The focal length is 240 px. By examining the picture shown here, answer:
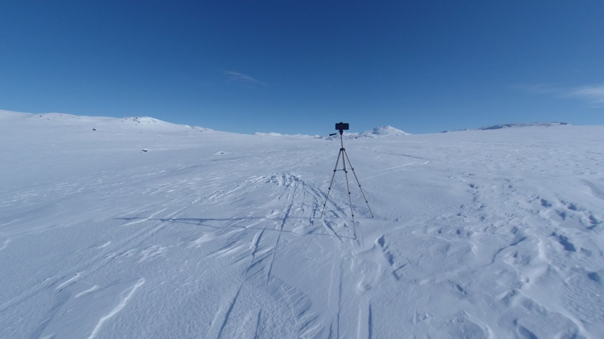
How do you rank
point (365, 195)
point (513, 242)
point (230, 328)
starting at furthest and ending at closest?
point (365, 195) > point (513, 242) > point (230, 328)

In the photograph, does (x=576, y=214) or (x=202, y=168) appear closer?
(x=576, y=214)

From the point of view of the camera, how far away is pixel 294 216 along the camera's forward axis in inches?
201

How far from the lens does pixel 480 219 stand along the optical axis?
173 inches

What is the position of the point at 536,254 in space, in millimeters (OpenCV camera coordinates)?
(3207, 1163, 3217)

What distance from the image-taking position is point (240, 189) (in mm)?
7375

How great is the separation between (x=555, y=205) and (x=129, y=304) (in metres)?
7.46

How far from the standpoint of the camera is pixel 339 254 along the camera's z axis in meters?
3.54

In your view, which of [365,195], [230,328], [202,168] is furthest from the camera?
[202,168]

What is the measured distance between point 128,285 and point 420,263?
3.92 m

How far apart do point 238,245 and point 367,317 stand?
2.34 metres

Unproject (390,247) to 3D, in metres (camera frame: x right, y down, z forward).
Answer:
(1.38, 1.21, 3.65)

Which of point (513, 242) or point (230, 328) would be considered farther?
point (513, 242)

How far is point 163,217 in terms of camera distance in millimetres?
5336

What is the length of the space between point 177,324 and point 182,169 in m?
10.1

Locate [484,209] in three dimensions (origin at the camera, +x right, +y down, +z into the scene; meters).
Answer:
(3.76, 0.82, 4.85)

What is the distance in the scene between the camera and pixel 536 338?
82.7 inches

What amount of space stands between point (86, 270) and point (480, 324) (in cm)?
502

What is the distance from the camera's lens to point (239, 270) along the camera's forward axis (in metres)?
3.34

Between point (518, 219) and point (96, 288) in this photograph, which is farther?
point (518, 219)

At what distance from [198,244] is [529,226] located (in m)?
5.70

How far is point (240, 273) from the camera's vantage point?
3268mm

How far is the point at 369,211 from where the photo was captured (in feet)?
16.8
